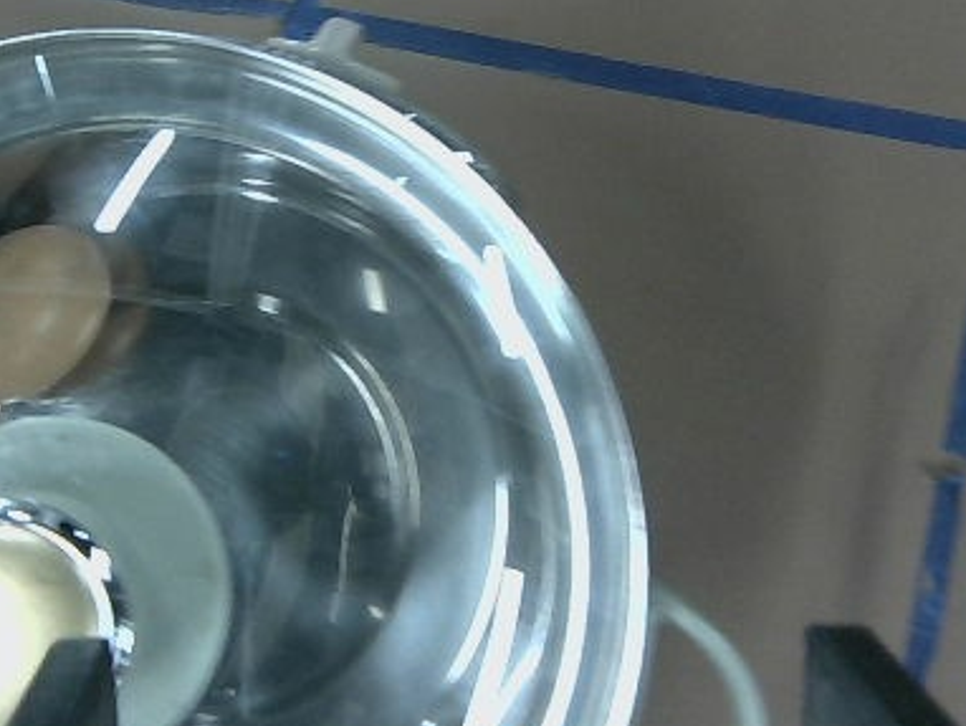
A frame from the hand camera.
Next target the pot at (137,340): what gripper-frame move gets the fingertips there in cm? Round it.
8 left, 0 up and 20 forward

